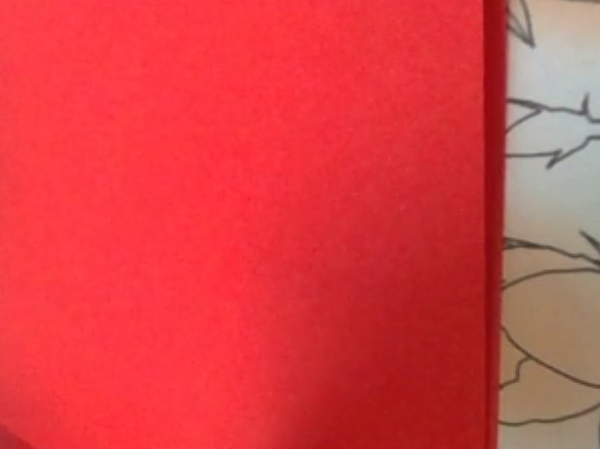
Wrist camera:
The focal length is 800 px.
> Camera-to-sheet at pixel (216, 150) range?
Roughly 9.1 cm.
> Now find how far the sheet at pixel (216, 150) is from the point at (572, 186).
Around 4.1 cm.
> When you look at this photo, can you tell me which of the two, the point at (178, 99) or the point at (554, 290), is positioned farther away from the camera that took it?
The more distant is the point at (178, 99).
